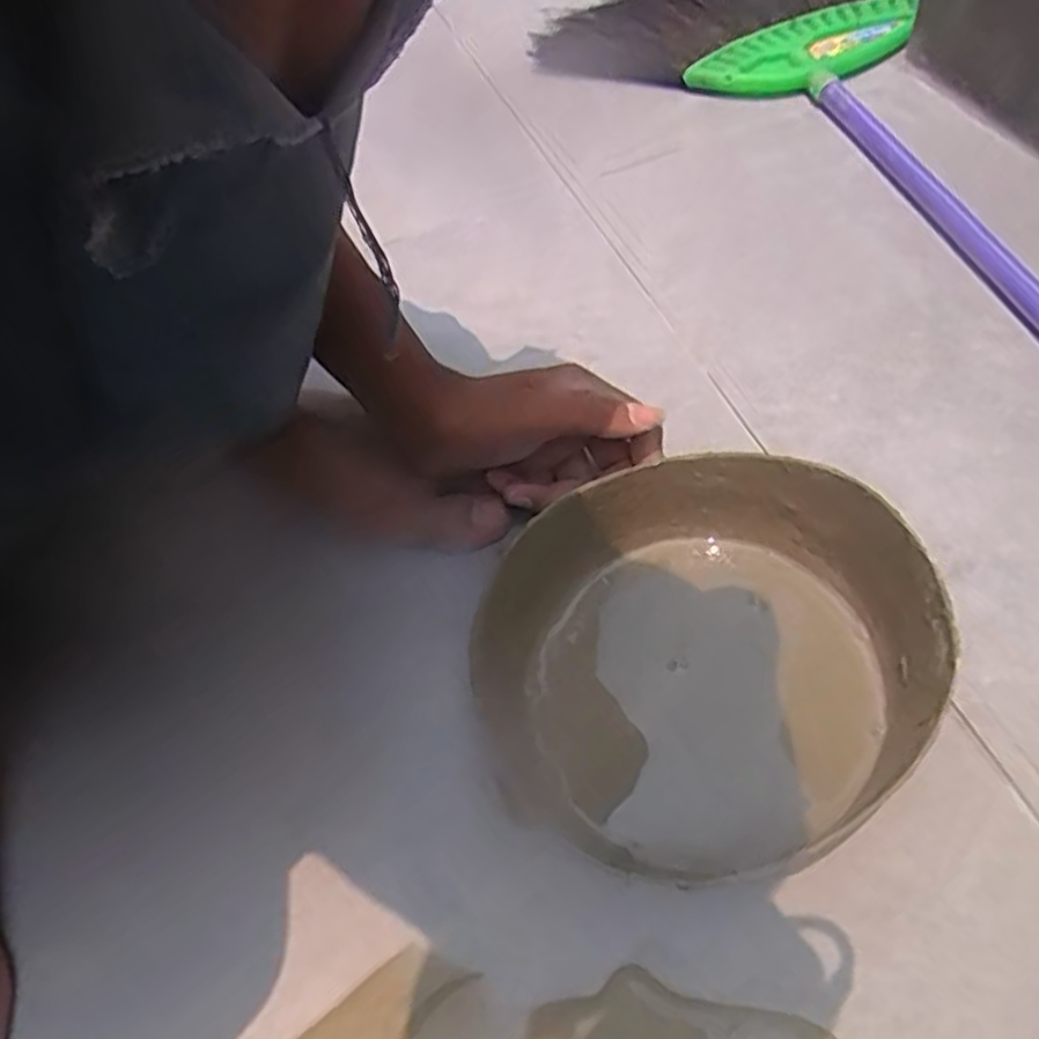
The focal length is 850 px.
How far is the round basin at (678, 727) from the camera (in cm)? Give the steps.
Edges: (469, 663), (959, 663)
Actual span ~ 21.2 cm
Span in the image = 959 - 469 = 490 px
Distance = focal length * actual span / span in the image = 850 * 21.2 / 490 = 36.8 cm
